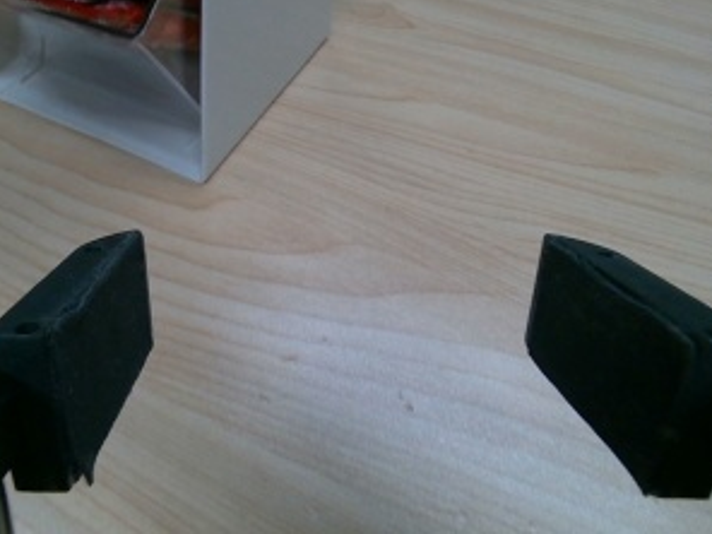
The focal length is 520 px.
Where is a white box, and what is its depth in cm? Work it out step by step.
Position in the image: (140, 119)
Endpoints: (13, 103), (316, 49)
Size in pixels = √((316 − 13)² + (103 − 49)²) = 308 px
Real size ≈ 15.4 cm
Depth = focal length × real size ÷ size in pixels = 520 × 15.4 ÷ 308 = 26.0 cm
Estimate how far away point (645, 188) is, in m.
0.23
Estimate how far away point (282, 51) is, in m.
0.24
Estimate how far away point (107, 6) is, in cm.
15.3
